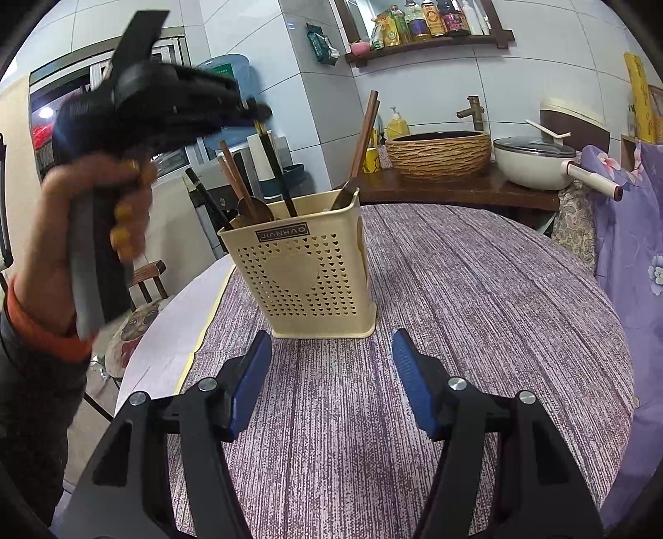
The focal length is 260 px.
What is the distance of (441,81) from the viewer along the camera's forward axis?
0.78 meters

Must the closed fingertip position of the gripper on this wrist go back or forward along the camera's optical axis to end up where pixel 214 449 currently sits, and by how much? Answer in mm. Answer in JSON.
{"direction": "back", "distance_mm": 80}

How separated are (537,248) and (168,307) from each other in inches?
28.00

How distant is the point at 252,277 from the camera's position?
0.27m

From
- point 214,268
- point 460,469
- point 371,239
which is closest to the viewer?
point 460,469

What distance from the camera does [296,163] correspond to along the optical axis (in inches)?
38.04

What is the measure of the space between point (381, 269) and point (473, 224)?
226mm

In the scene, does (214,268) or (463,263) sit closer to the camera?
(463,263)

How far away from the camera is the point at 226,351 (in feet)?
1.01

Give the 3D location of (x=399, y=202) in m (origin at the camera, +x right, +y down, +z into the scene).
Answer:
(0.213, -0.207, 0.755)

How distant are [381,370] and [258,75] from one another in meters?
1.10

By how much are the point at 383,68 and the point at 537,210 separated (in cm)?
88.9

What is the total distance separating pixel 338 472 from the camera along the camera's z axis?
0.513 feet

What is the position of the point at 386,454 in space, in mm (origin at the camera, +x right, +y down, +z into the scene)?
(45, 149, 161)

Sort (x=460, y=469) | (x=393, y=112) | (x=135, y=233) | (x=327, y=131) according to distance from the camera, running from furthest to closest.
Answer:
(x=393, y=112) → (x=327, y=131) → (x=135, y=233) → (x=460, y=469)

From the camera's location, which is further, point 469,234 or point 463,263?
point 469,234

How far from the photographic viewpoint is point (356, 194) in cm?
22.7

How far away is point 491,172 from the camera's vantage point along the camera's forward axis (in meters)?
0.71

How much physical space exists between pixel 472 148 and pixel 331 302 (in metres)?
0.66

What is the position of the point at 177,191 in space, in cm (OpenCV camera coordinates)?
(-64.5, -32.6, 89.8)

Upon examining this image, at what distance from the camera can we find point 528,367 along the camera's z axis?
0.18m

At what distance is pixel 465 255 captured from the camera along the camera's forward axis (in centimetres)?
36.4

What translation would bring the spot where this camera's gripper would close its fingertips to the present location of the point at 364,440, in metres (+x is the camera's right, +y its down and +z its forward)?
(0.027, 0.107, 0.048)

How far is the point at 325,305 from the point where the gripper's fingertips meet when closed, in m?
0.14

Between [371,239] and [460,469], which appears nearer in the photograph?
[460,469]

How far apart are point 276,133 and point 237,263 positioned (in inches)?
34.42

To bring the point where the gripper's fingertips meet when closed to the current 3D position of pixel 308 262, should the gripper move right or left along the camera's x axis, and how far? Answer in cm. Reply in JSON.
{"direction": "left", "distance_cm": 2.2}
